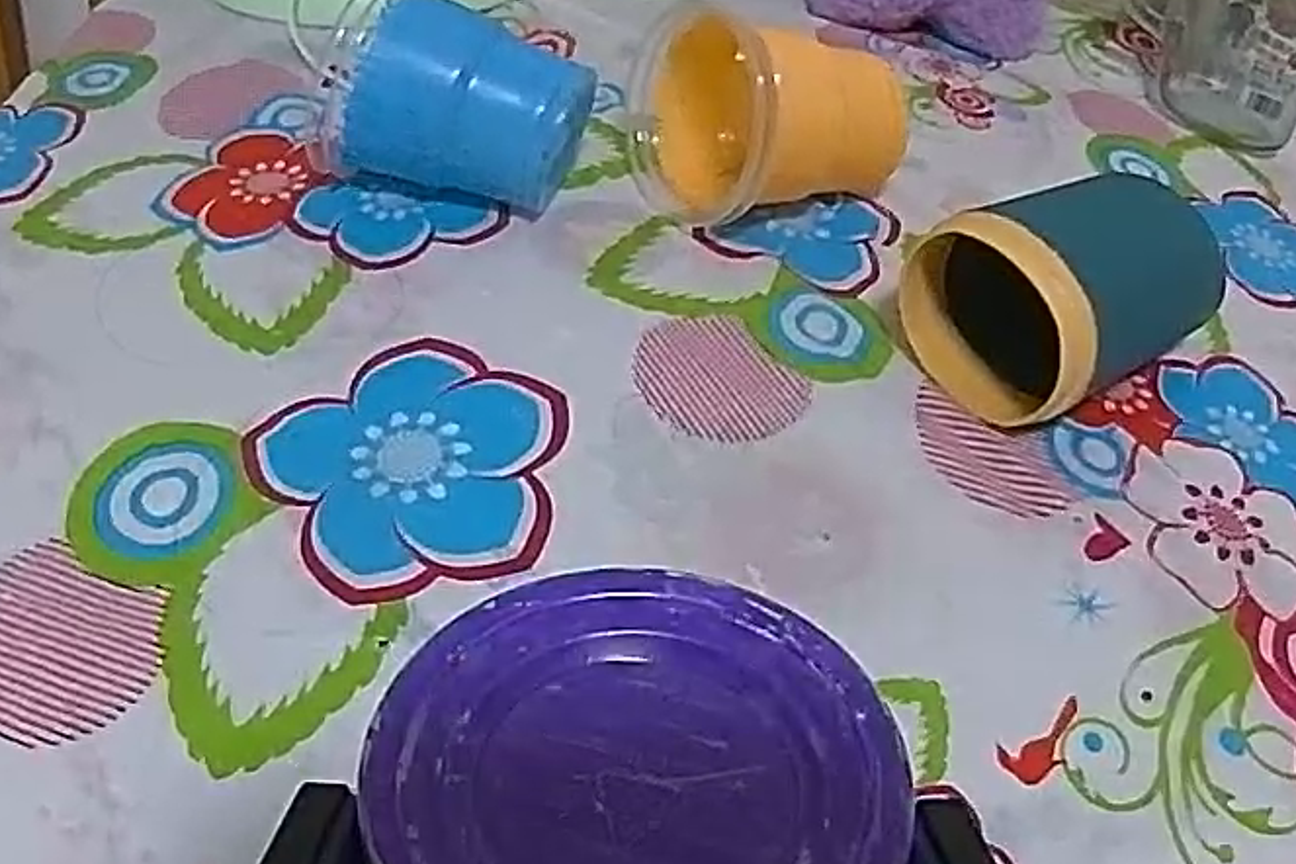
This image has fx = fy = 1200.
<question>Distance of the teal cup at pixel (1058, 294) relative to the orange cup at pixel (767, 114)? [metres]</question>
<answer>~0.110 metres</answer>
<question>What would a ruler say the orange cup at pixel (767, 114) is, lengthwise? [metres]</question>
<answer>~0.093 metres</answer>
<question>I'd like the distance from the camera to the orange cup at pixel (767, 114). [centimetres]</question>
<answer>~36.3 centimetres</answer>
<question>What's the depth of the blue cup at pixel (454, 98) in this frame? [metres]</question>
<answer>~0.367 metres</answer>
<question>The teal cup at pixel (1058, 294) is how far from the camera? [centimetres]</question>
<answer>~31.6 centimetres</answer>
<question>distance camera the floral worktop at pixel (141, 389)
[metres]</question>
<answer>~0.328 metres</answer>
